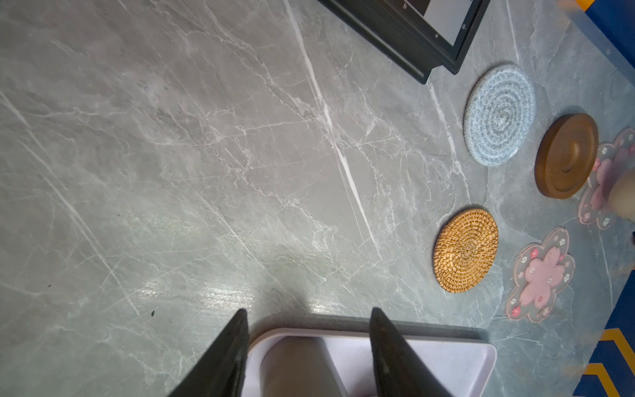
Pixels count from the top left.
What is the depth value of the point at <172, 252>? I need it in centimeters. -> The depth is 18.7 centimeters.
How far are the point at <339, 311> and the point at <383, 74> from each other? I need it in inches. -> Roughly 9.3 inches.
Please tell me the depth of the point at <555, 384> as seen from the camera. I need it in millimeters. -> About 445 millimeters.
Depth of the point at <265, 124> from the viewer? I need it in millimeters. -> I'd estimate 189 millimeters.
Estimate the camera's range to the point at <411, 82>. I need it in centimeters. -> About 22.2 centimeters.
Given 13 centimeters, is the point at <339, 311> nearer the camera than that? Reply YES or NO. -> NO.
